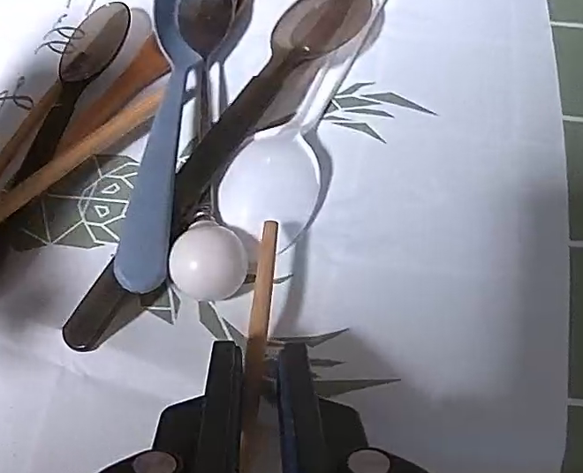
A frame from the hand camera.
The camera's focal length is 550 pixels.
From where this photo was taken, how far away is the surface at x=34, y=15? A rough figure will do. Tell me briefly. Maybe 26 cm.
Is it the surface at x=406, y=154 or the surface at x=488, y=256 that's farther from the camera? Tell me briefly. The surface at x=406, y=154 sits farther back.
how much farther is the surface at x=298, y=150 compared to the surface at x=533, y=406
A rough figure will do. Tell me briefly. Roughly 5 cm farther from the camera.
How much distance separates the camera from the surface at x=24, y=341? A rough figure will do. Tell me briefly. Estimated at 15 cm.
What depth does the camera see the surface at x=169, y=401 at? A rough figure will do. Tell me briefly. Estimated at 14 cm.
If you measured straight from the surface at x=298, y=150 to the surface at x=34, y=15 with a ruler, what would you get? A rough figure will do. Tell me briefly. approx 19 cm
